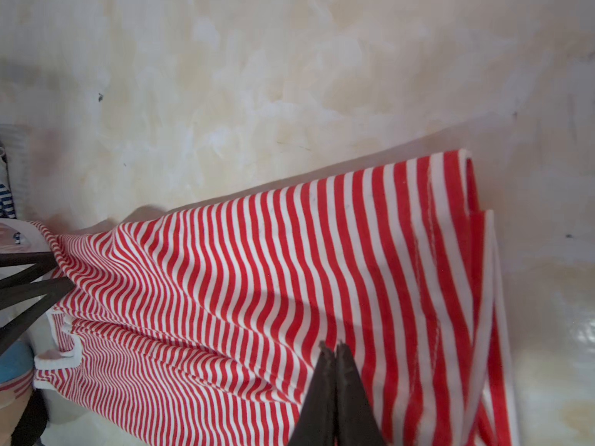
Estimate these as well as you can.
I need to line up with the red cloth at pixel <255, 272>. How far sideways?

About 4.5 cm to the left.

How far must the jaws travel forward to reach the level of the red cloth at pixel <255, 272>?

6.0 cm more.

